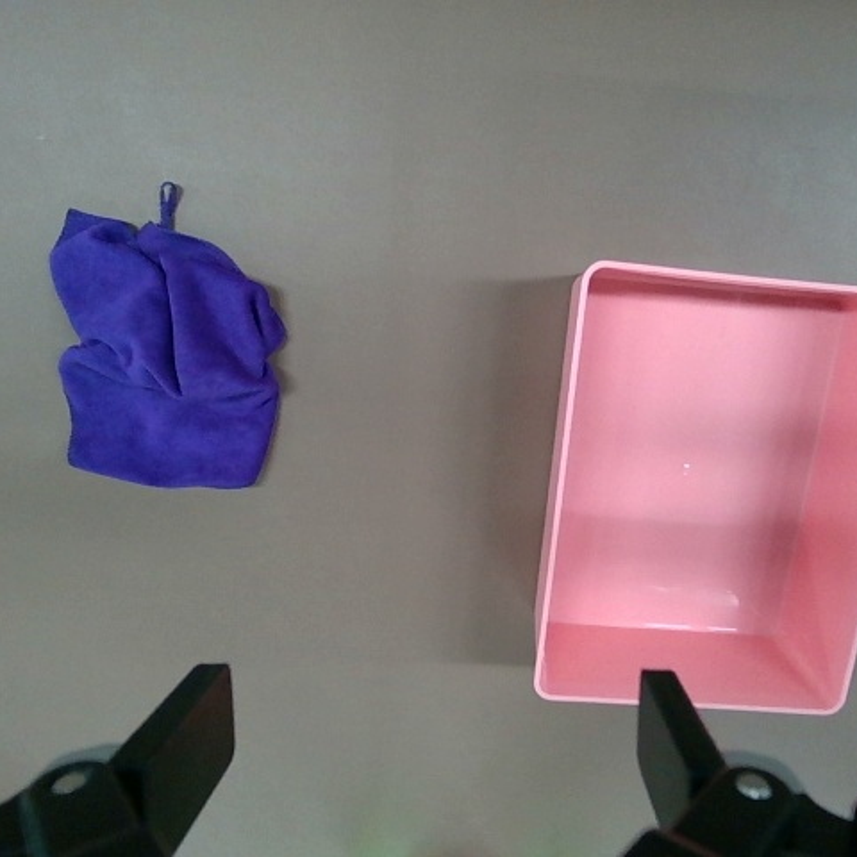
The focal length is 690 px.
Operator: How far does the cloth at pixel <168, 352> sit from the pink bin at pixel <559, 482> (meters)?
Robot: 0.300
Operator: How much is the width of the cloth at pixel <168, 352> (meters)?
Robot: 0.158
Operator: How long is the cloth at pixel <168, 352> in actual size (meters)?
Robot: 0.221
